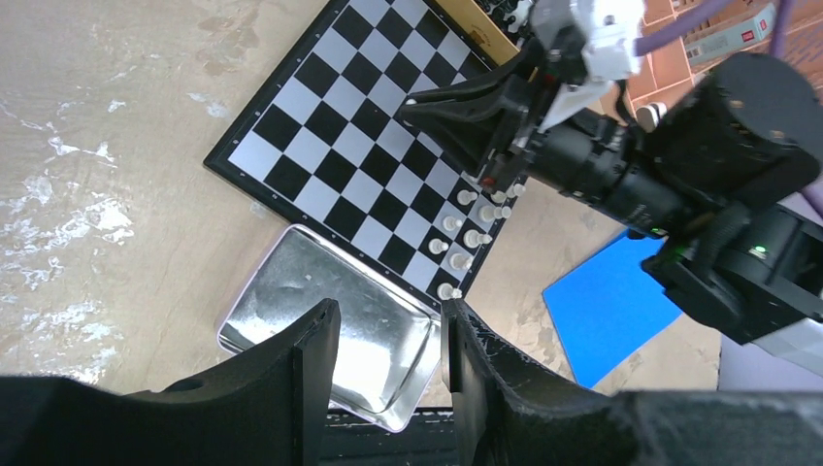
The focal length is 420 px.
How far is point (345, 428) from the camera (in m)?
0.40
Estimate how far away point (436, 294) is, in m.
0.44
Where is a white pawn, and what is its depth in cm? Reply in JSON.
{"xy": [467, 196], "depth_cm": 45.0}
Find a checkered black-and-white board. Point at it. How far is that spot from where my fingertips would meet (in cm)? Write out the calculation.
Where the fingertips would meet: at (395, 307), depth ≈ 14.8 cm
Checkered black-and-white board: at (318, 150), depth ≈ 38.2 cm
Forward = object depth - fingertip depth = 38.2 - 14.8 = 23.4 cm
Right of the fingertips ≈ -8.3 cm
Down from the fingertips ≈ -10.4 cm
Total distance = sqrt(forward^2 + right^2 + down^2) = sqrt(23.4^2 + (-8.3)^2 + (-10.4)^2) = 26.9 cm
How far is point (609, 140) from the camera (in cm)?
25.5
